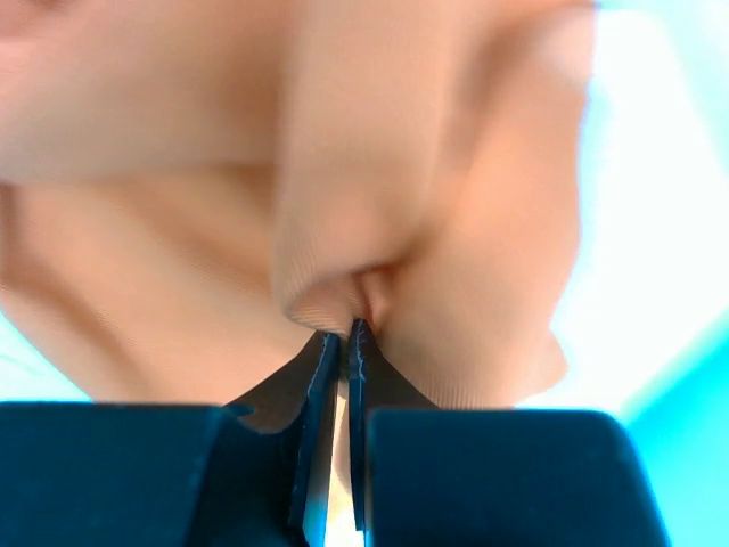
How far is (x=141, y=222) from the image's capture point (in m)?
0.188

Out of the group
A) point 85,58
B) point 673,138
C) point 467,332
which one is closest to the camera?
point 85,58

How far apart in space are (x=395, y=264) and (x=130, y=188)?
11.2 centimetres

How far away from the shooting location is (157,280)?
20.0 cm

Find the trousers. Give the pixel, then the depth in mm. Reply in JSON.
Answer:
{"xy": [342, 285], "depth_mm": 161}

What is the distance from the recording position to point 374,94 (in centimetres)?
15.6

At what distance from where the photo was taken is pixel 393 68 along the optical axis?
15.6 centimetres

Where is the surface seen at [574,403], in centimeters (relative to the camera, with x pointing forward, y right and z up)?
(30.4, 14.4, -8.5)

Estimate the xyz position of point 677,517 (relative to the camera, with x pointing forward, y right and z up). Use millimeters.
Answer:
(314, 222, -169)

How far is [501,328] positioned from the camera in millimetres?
191

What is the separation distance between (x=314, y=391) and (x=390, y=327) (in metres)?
0.092

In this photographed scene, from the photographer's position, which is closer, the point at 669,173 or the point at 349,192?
the point at 349,192

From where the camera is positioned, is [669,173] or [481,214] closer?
[481,214]

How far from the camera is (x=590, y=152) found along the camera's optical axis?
0.216 meters

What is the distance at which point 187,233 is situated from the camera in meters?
0.193

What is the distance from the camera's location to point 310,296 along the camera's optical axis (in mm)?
155

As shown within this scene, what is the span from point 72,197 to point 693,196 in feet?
1.016

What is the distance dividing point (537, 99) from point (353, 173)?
0.306ft
